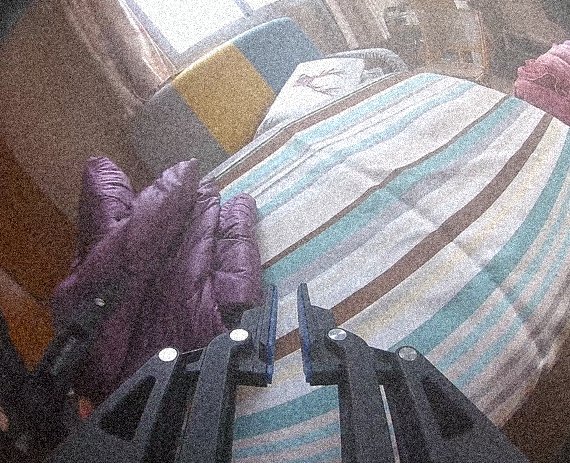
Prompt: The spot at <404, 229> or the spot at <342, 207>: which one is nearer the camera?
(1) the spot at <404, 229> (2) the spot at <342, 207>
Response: 1

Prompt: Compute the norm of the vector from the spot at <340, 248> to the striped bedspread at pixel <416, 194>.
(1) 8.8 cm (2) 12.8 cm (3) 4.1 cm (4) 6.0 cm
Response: 1

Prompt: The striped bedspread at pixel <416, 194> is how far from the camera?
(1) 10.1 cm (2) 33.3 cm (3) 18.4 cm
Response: 3

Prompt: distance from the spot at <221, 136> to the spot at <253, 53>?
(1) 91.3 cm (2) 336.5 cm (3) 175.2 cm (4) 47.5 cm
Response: 4

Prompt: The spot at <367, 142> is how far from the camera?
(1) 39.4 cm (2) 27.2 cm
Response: 2

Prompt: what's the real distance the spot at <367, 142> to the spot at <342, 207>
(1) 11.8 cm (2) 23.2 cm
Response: 1

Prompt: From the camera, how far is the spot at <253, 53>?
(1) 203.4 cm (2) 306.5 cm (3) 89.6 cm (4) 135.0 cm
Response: 3

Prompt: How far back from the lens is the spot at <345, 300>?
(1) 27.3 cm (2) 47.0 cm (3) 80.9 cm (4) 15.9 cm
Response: 4

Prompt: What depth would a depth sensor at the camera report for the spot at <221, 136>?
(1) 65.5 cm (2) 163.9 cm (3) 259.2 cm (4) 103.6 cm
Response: 4

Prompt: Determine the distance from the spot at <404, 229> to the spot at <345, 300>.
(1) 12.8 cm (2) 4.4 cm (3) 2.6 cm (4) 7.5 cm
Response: 4

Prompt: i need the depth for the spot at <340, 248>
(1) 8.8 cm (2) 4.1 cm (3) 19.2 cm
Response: 3

